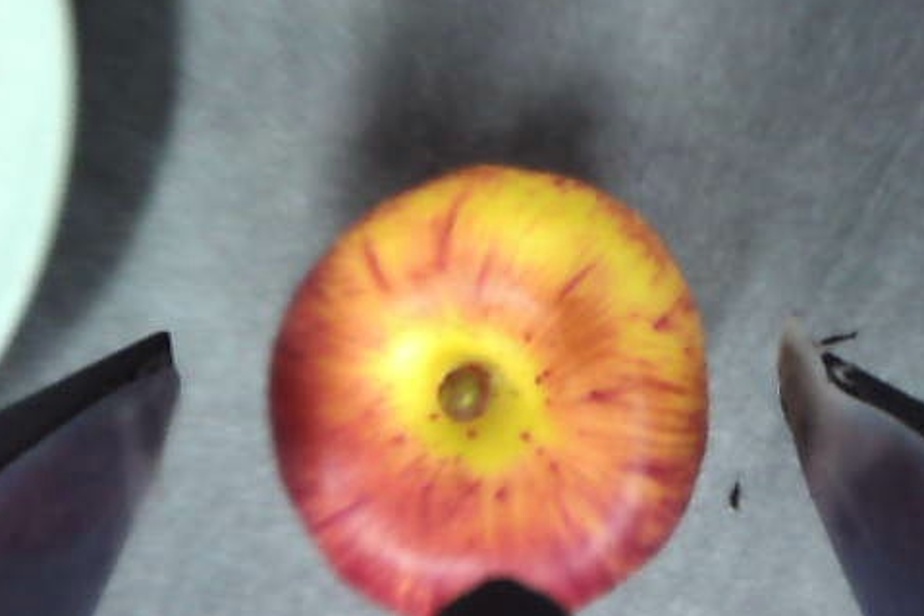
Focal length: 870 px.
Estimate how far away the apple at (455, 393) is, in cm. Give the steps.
Actual size: about 6.4 cm
Opposite edges: (271, 410), (705, 370)
Apparent size = sqrt((705 - 271)^2 + (410 - 370)^2) = 436 px
Distance = focal length * actual size / apparent size = 870 * 6.4 / 436 = 12.8 cm
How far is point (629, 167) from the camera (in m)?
0.185
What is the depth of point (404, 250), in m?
0.125
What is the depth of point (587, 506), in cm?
12.1
